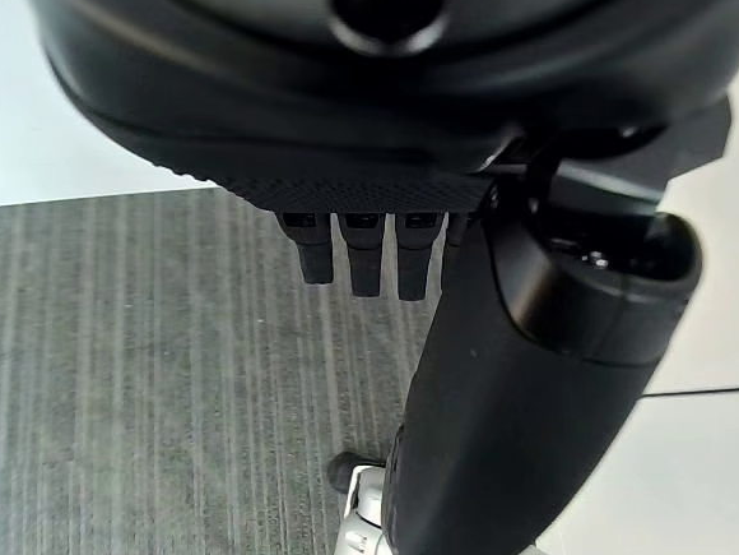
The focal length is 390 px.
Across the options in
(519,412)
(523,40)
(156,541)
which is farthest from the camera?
(156,541)

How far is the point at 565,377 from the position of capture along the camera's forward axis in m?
0.06

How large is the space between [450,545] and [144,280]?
64.3 centimetres

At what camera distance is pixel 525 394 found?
0.07 meters

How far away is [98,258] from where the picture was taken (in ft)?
2.06

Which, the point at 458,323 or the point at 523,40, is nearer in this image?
the point at 523,40

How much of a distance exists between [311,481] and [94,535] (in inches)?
12.11

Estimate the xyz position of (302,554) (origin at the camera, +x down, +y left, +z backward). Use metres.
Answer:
(0.379, 0.091, -0.533)

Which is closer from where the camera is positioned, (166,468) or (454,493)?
(454,493)

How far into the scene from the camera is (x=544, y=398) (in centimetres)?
6.7

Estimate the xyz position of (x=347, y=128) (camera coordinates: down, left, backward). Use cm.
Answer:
(-2.0, 0.3, -5.3)

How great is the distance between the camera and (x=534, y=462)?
0.07 m

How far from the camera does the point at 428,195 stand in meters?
0.07

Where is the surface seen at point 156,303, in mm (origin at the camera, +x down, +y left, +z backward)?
(38, 323, -612)

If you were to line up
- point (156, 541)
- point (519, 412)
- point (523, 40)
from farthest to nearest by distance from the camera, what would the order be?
point (156, 541)
point (519, 412)
point (523, 40)

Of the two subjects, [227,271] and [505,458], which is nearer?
[505,458]

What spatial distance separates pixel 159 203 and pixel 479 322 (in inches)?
27.04

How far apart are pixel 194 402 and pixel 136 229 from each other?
0.29 meters

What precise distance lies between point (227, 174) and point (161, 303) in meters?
0.62

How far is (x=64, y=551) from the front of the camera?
0.55 meters

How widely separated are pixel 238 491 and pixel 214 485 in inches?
1.42

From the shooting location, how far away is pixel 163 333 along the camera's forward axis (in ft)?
1.98

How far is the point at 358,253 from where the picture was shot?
0.15m
